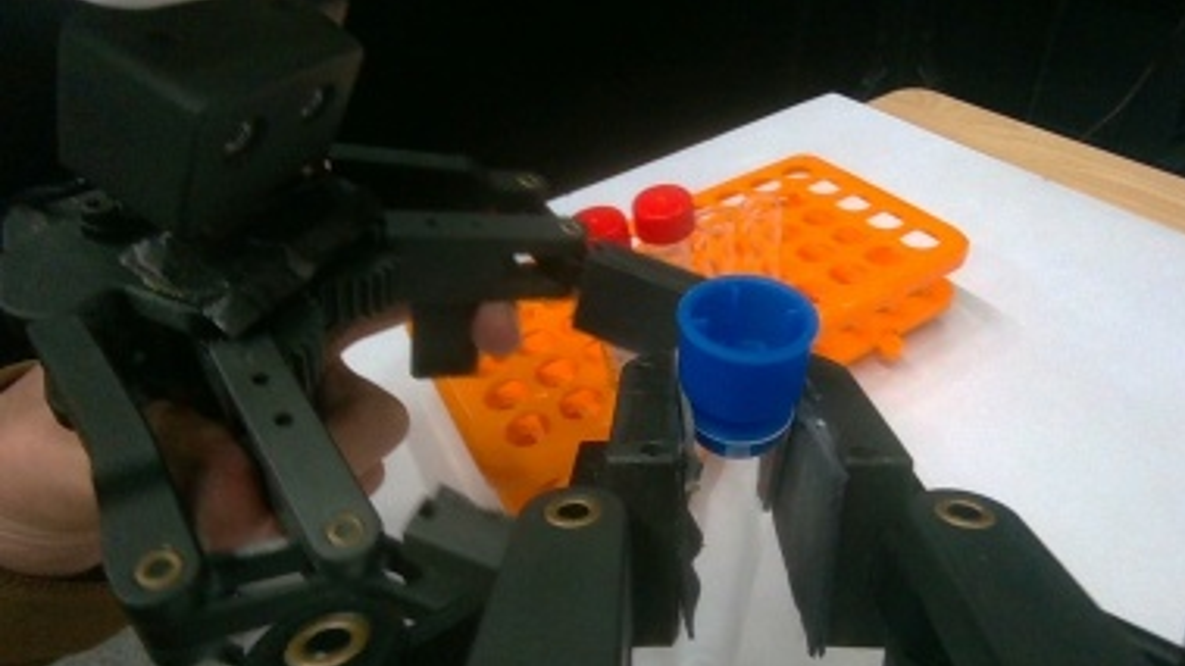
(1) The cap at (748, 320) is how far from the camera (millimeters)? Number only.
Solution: 70
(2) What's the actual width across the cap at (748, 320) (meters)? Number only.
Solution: 0.012
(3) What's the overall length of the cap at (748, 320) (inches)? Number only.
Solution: 0.8
